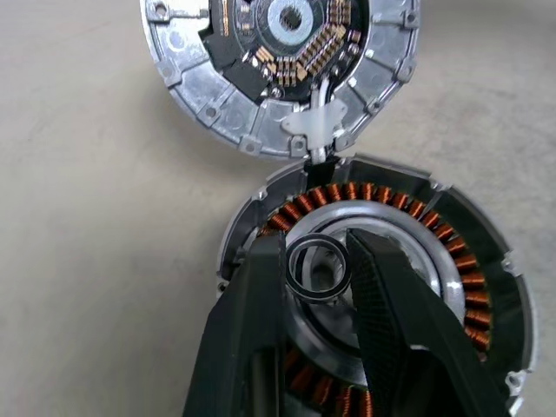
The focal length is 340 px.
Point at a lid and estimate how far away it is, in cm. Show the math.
Position in the image: (287, 78)
Edge pixels: (164, 81), (407, 81)
Size in the image = 407 - 164 = 243 px
Actual size ≈ 8.1 cm
Distance from the camera = focal length × actual size / size in the image = 340 × 8.1 / 243 = 11.3 cm
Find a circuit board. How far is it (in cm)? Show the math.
Position in the image: (274, 48)
Edge pixels: (208, 51), (360, 51)
Size in the image = 360 - 208 = 152 px
Actual size ≈ 5.1 cm
Distance from the camera = focal length × actual size / size in the image = 340 × 5.1 / 152 = 11.4 cm
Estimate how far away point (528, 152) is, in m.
0.161
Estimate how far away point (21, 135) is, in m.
0.157
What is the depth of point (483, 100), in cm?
18.1
